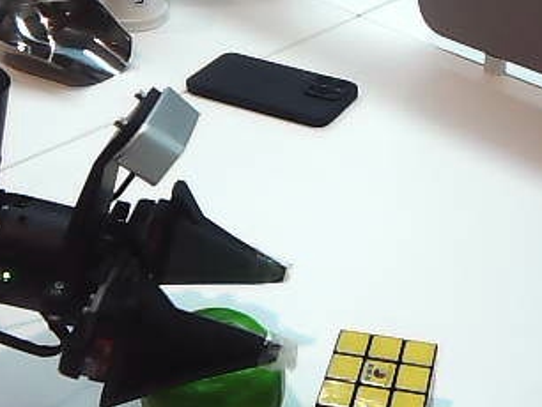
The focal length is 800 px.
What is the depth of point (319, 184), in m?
0.68
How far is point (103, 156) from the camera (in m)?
0.38
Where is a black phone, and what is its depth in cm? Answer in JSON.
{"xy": [248, 82], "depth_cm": 80.5}
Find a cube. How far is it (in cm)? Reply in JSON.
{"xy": [378, 381], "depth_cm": 43.3}
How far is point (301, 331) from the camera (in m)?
0.54
